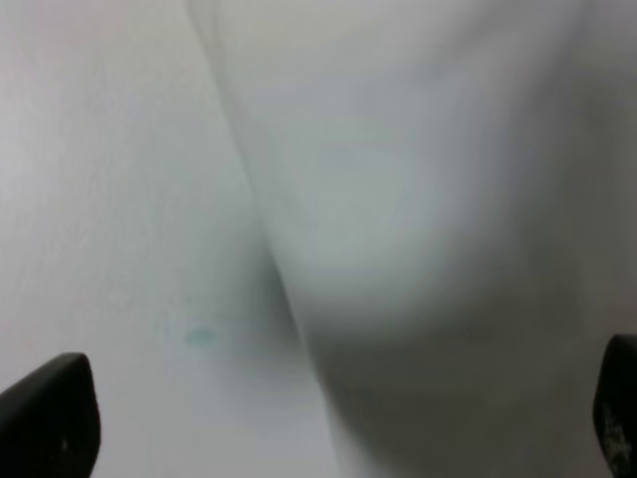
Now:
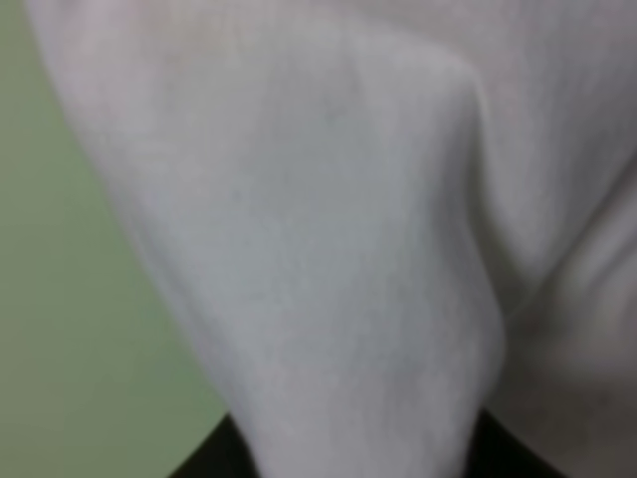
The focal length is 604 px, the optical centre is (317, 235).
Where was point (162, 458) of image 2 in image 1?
out of view
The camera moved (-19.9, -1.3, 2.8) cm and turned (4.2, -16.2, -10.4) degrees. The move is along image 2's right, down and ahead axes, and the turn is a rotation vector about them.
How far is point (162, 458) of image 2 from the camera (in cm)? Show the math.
Same point in image 1: out of view, so can't triangulate
Estimated depth ≈ 23.6 cm
